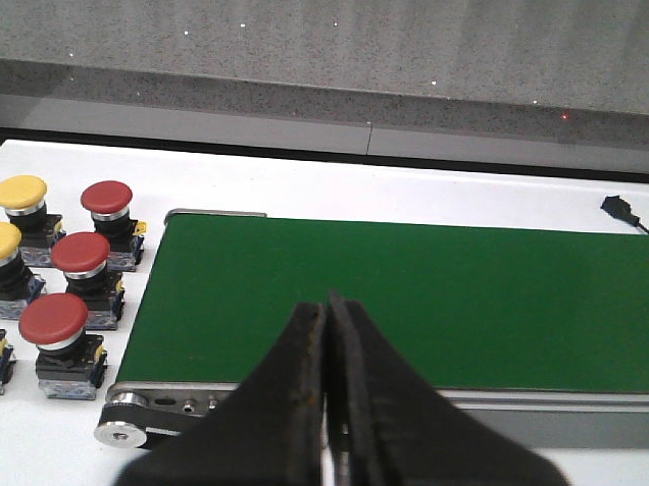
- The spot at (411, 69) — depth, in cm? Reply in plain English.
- In this image, the depth of the spot at (411, 69) is roughly 57.7 cm.
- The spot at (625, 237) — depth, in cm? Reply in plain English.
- In this image, the depth of the spot at (625, 237) is roughly 42.6 cm.
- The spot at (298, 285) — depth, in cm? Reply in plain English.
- In this image, the depth of the spot at (298, 285) is roughly 35.6 cm.
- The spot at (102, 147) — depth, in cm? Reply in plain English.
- In this image, the depth of the spot at (102, 147) is roughly 57.3 cm.
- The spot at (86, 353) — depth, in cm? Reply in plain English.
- In this image, the depth of the spot at (86, 353) is roughly 33.9 cm.
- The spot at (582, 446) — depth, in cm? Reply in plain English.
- In this image, the depth of the spot at (582, 446) is roughly 36.2 cm.
